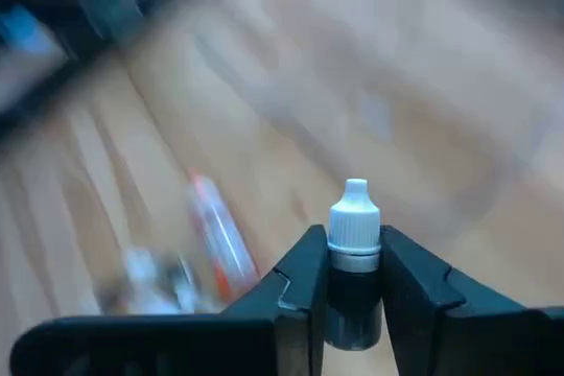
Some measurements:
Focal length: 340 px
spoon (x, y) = not in frame
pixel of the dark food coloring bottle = (354, 274)
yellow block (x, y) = no yellow block in this image
